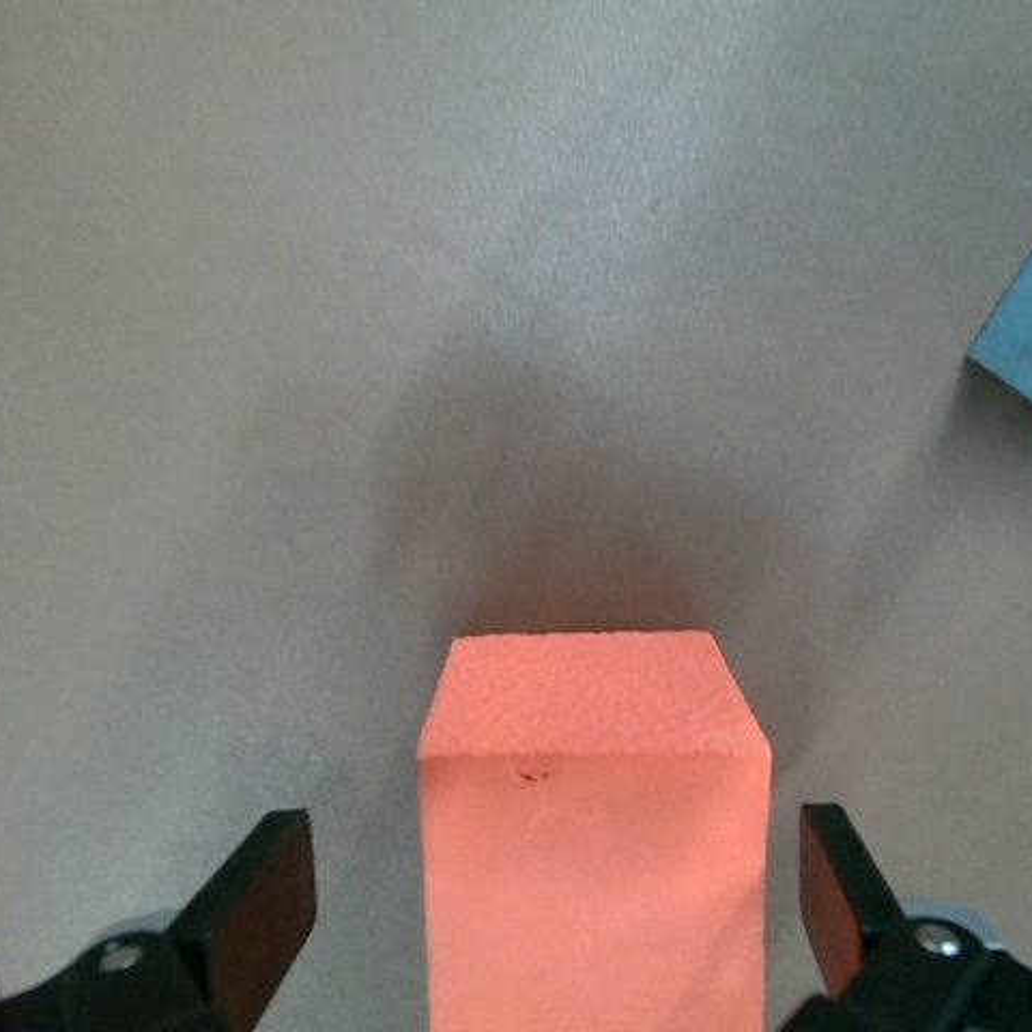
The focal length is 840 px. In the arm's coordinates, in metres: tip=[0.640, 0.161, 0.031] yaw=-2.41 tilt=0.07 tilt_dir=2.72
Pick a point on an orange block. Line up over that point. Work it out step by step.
Orange block: pixel (590, 850)
Where the gripper would land: (556, 822)
Error right in the picture ≈ 0.006 m
Error up in the picture ≈ 0.008 m (measured parallel to the ground, though from here the point appears below the landing spot)
Picture right, in the arm's axes = (cos(yaw), sin(yaw)) = (cos(-2.41), sin(-2.41)) = (-0.744, -0.668)
Picture up, in the arm's axes = (-sin(yaw), cos(yaw)) = (0.668, -0.744)
Move = error right × picture right + error up × picture up = 0.006 × (-0.744, -0.668) + 0.008 × (0.668, -0.744) = (0.001, -0.010) m
Target = tip + move = (0.640, 0.161) + (0.001, -0.010) = (0.641, 0.151) m
Length of the move = √(0.001² + (-0.010)²) = 0.010 m
Already lined up (within 0.02 m)? 0.010 < 0.02, so yes
